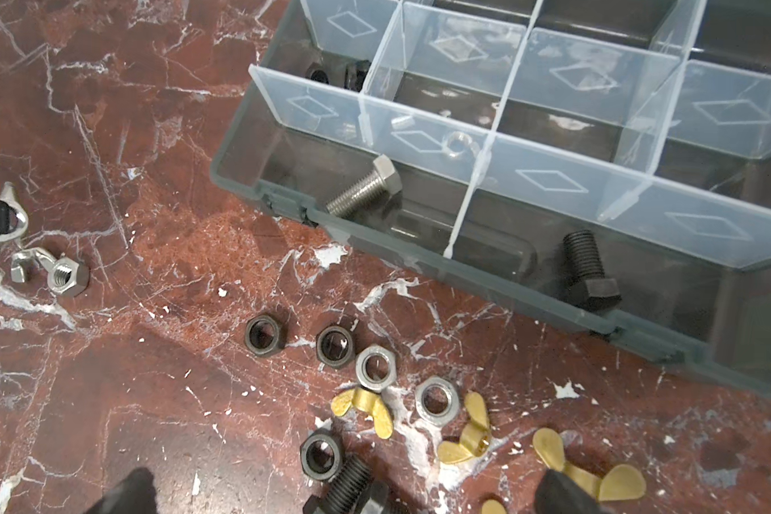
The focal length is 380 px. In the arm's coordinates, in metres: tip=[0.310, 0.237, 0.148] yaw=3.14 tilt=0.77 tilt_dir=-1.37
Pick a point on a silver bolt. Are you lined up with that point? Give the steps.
Silver bolt: pixel (364, 192)
Going straight down, the gripper lands at: (381, 432)
Gap right in the image ≈ -0.005 m
Gap up in the image ≈ 0.134 m
Image right, in the arm's axes = (cos(yaw), sin(yaw)) = (cos(3.14), sin(3.14)) = (-1.000, 0.002)
Image up, in the arm's axes = (-sin(yaw), cos(yaw)) = (-0.002, -1.000)
Move = gap right * image right + gap up * image up = -0.005 * (-1.000, 0.002) + 0.134 * (-0.002, -1.000) = (0.005, -0.134) m
Goal = tip + move = (0.310, 0.237) + (0.005, -0.134) = (0.315, 0.103) m
Length of the move = sqrt(0.005^2 + (-0.134)^2) = 0.134 m
Lined up (within 0.02 m)? 0.134 >= 0.02, so no
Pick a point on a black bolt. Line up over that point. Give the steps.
Black bolt: pixel (585, 268)
Going straight down, the gripper lands at: (381, 432)
Gap right in the image ≈ 0.114 m
Gap up in the image ≈ 0.079 m
Image right, in the arm's axes = (cos(yaw), sin(yaw)) = (cos(3.14), sin(3.14)) = (-1.000, 0.002)
Image up, in the arm's axes = (-sin(yaw), cos(yaw)) = (-0.002, -1.000)
Move = gap right * image right + gap up * image up = 0.114 * (-1.000, 0.002) + 0.079 * (-0.002, -1.000) = (-0.114, -0.079) m
Goal = tip + move = (0.310, 0.237) + (-0.114, -0.079) = (0.196, 0.158) m
Length of the move = sqrt((-0.114)^2 + (-0.079)^2) = 0.139 m
Lined up before moving (within 0.02 m)? 0.139 >= 0.02, so no
